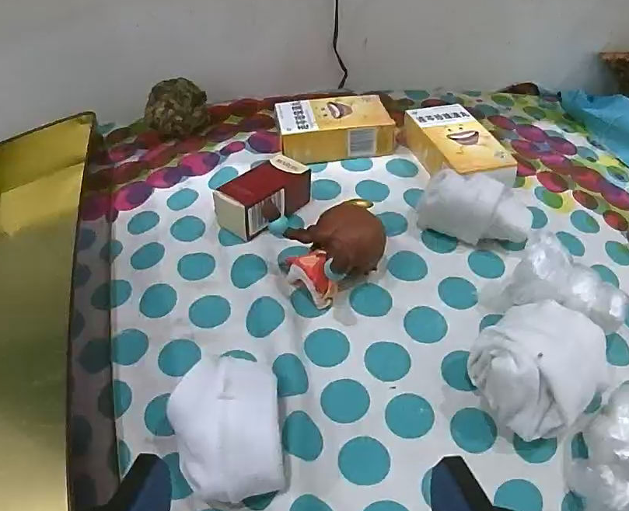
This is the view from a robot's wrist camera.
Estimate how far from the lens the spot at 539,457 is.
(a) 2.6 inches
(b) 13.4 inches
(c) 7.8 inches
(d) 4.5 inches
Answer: (c)
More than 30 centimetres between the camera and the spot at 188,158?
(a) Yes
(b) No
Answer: (a)
